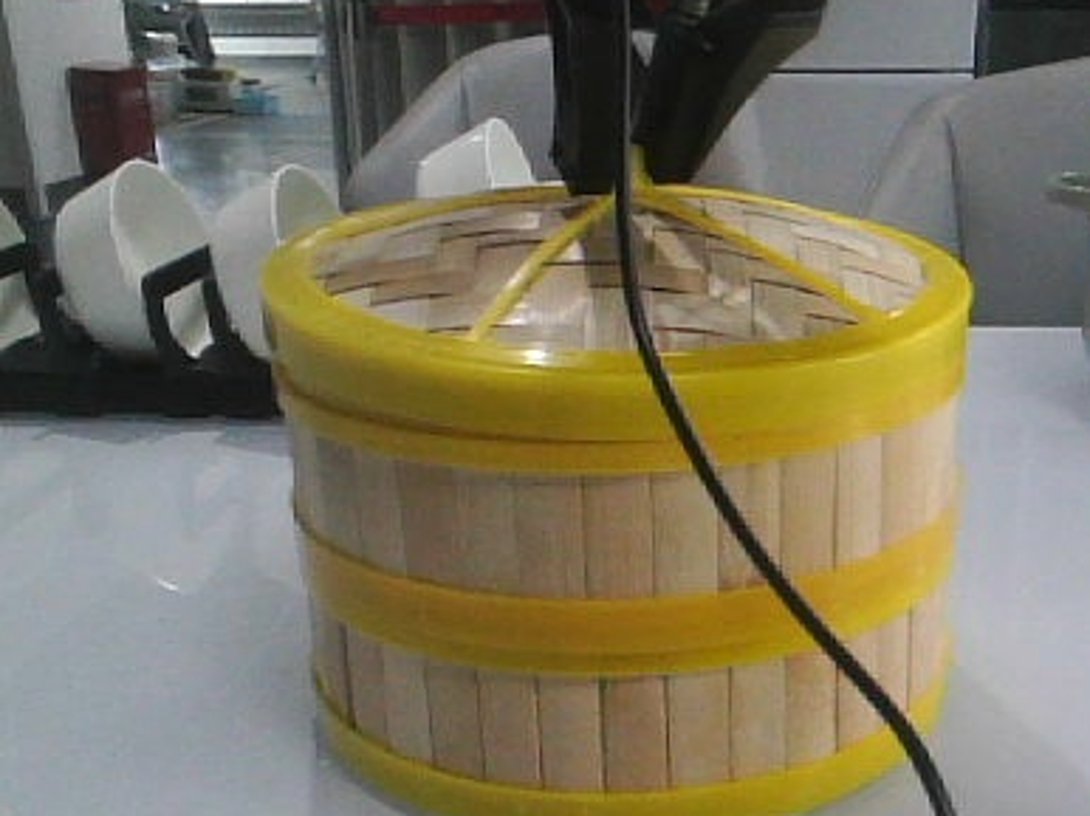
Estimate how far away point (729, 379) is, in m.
0.353
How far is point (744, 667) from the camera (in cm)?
38.7
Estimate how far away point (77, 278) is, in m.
0.758
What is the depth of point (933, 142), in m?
1.092
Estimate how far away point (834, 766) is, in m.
0.413
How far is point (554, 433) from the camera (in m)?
0.354
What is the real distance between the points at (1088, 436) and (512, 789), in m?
0.459
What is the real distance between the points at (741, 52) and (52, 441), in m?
0.522
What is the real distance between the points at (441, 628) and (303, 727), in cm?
11.4
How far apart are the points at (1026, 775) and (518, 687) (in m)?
0.166
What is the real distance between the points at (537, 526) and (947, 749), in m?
0.167
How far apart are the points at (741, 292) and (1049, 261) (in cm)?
75.9
